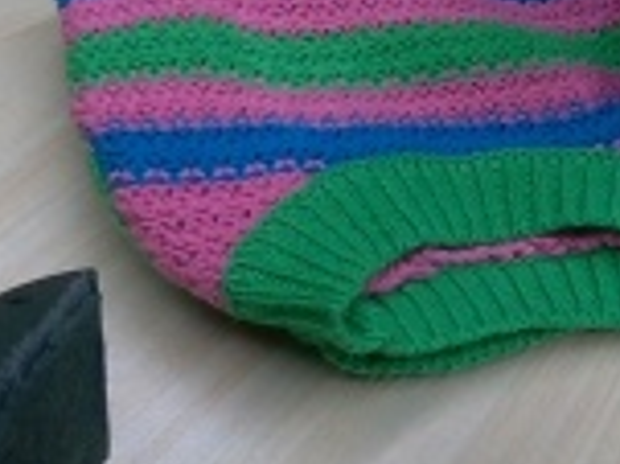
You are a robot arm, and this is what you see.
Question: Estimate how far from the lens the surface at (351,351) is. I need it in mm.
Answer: 166 mm.

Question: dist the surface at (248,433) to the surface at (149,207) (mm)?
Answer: 47 mm.

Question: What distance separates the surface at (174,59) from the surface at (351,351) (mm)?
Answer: 75 mm.

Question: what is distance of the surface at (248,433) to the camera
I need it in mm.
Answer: 164 mm.

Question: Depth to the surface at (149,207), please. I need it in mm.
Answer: 172 mm.

